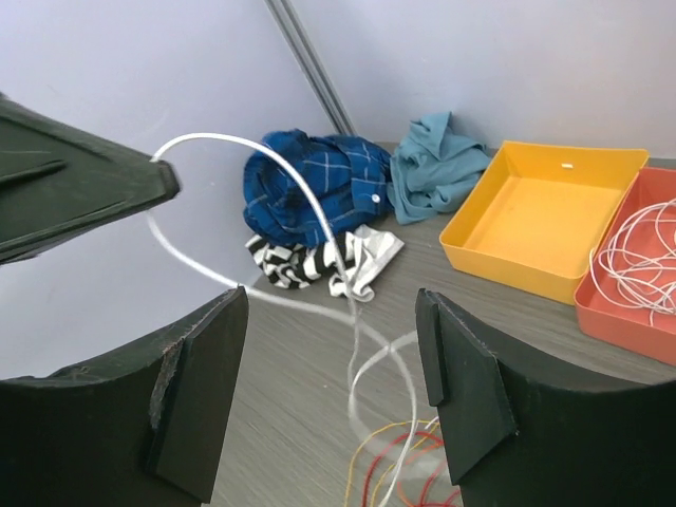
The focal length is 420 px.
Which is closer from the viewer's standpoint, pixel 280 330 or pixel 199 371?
pixel 199 371

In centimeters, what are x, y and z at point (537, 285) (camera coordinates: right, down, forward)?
(23.1, 3.8, 48.1)

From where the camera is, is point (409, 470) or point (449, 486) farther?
point (409, 470)

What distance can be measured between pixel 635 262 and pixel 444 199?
10.08 inches

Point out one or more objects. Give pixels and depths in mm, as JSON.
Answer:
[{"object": "teal cloth", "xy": [435, 158], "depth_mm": 635}, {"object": "black-and-white striped cloth", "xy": [318, 259], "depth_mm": 652}]

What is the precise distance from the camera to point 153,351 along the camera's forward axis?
0.09 metres

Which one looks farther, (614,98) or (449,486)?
(614,98)

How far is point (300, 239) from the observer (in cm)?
67.4

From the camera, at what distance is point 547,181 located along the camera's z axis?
60.3 centimetres

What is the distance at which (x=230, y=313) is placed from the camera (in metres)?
0.13

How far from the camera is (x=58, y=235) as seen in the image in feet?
0.49

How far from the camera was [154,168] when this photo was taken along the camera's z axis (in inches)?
6.05

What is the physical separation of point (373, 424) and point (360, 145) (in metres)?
0.45

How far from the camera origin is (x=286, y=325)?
658 mm

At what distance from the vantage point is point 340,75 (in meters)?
0.80

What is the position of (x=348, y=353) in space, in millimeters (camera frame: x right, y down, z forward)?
(12, 138, 571)

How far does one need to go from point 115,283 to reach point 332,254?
0.35 meters

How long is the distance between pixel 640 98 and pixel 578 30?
11.6cm
